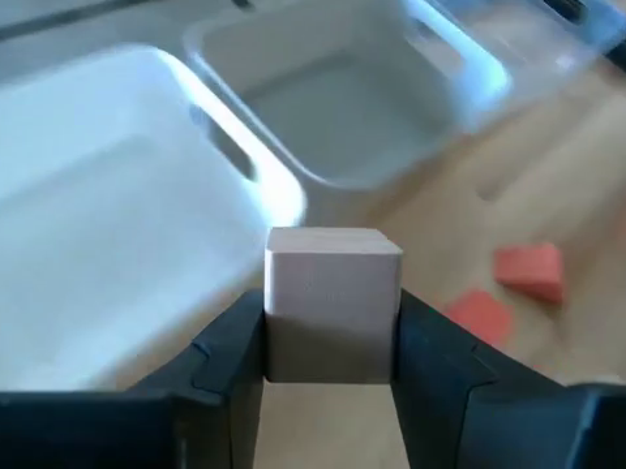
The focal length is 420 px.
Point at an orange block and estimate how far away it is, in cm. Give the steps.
Position in the image: (527, 265)
Opposite edges: (528, 245), (528, 295)
Span in the image = 295 - 245 = 50 px
Physical span ~ 3.6 cm
Depth = focal length * physical span / span in the image = 420 * 3.6 / 50 = 30.2 cm
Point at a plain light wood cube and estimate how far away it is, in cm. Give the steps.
Position in the image: (333, 266)
Opposite edges: (265, 305), (398, 305)
Span in the image = 398 - 265 = 133 px
Physical span ~ 2.7 cm
Depth = focal length * physical span / span in the image = 420 * 2.7 / 133 = 8.5 cm
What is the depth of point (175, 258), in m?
0.26
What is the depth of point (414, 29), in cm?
33.8
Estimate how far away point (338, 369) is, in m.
0.09
